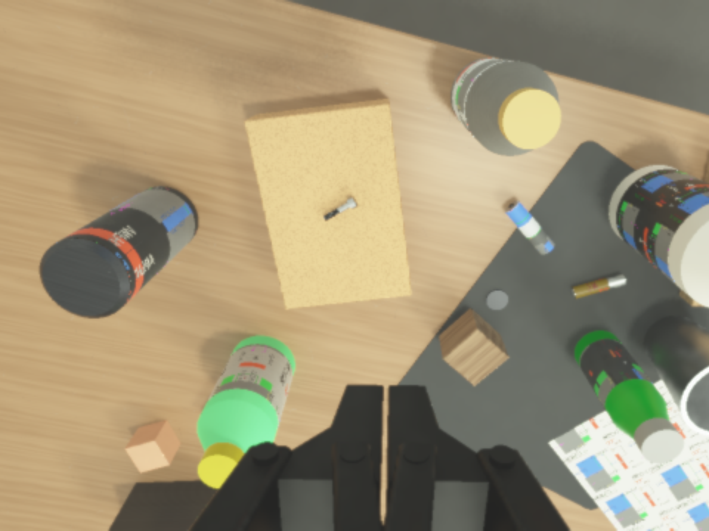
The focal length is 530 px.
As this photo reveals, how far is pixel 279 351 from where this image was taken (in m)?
0.483

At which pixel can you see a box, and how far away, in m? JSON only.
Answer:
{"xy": [322, 180], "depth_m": 0.394}

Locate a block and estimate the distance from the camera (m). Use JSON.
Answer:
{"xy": [473, 347], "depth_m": 0.439}

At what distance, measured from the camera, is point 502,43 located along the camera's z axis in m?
1.038

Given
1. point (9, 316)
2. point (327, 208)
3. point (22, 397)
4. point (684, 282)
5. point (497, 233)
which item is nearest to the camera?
point (684, 282)

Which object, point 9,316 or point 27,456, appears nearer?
point 9,316

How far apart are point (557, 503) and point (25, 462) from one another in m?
0.550

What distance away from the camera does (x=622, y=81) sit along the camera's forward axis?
1048 millimetres

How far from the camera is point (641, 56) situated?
3.370 feet

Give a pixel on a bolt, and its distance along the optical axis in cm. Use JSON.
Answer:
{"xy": [341, 208], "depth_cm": 39.4}

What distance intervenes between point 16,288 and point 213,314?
6.65 inches

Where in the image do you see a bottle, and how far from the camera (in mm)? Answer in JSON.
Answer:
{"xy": [504, 106], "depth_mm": 272}

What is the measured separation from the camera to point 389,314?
0.479 m

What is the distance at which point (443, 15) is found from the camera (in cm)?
102.7

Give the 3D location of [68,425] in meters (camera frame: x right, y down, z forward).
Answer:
(-0.277, 0.156, 0.547)

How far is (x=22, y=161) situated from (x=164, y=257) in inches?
6.36

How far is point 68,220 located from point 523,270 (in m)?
0.385

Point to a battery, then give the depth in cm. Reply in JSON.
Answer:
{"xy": [529, 227], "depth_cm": 42.3}

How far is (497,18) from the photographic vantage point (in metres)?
1.022

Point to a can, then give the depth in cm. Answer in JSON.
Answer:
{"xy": [118, 252], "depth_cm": 33.3}

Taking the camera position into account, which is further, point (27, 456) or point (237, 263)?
point (27, 456)

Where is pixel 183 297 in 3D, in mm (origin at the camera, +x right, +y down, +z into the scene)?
(-149, 28, 485)

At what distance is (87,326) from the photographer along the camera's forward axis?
1.648 feet
